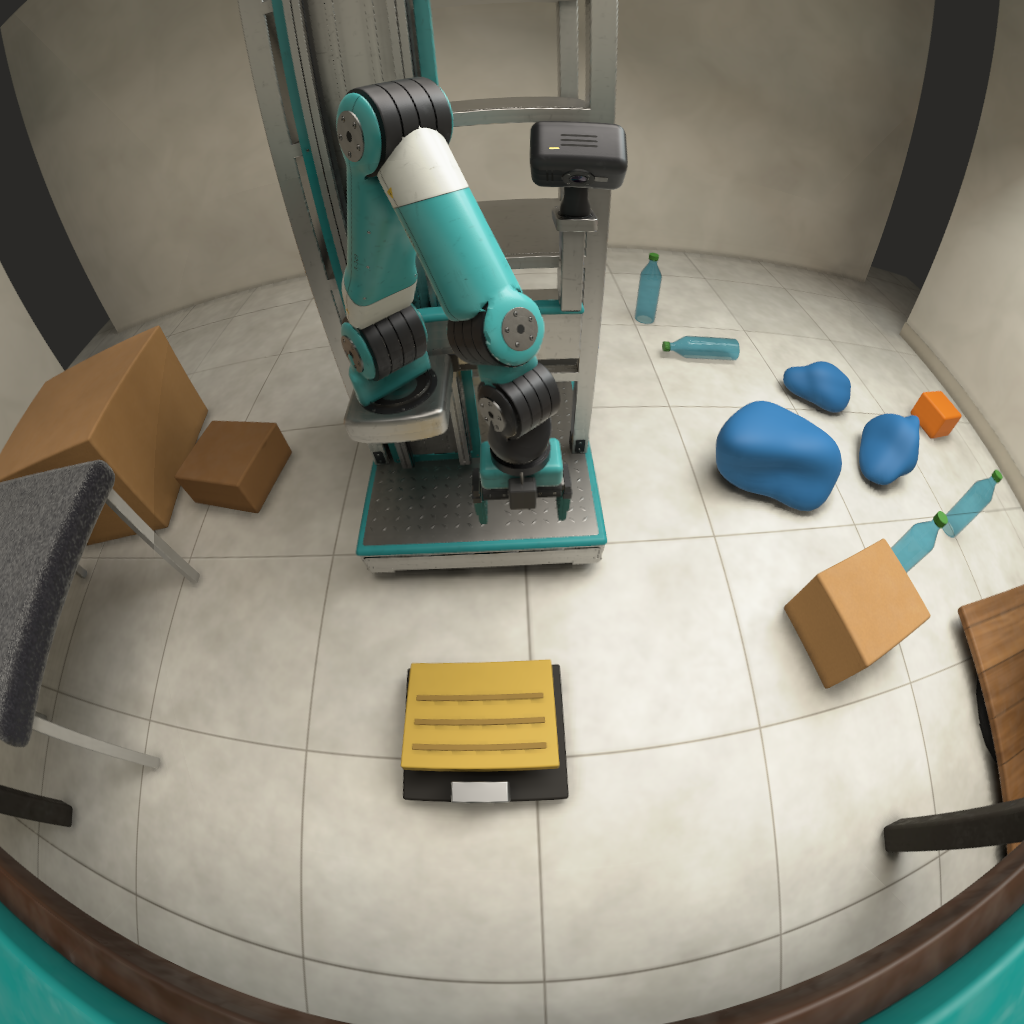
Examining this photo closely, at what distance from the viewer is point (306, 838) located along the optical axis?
2.365ft

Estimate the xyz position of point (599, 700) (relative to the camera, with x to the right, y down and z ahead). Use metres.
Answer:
(0.184, 0.397, 0.894)

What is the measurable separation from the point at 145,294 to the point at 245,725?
2.871 meters

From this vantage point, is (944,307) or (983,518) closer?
(983,518)

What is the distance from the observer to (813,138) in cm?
146.5

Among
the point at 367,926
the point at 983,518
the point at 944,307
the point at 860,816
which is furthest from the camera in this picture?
the point at 944,307

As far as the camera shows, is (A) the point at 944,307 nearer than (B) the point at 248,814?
No

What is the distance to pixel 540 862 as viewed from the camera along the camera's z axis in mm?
702

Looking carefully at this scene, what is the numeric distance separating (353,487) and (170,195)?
225.7cm

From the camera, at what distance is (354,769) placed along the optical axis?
2.683ft

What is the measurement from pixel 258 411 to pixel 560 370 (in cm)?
120.5

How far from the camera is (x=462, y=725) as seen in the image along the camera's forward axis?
76.3 centimetres

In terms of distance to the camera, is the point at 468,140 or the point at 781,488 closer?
the point at 781,488

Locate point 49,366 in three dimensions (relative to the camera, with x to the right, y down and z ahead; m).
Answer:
(-2.712, -0.853, 1.585)

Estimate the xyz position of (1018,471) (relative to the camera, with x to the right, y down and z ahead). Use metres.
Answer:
(2.210, -0.177, 1.092)

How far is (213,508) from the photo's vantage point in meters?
1.240

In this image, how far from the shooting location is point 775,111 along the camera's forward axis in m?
1.395

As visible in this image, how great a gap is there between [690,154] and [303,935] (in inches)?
126.04

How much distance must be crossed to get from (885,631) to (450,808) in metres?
0.995

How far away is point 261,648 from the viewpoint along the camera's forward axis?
97.7cm

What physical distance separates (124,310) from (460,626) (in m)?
3.209

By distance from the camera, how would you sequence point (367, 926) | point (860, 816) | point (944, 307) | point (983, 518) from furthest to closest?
point (944, 307), point (983, 518), point (860, 816), point (367, 926)

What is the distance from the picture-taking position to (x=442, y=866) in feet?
2.298
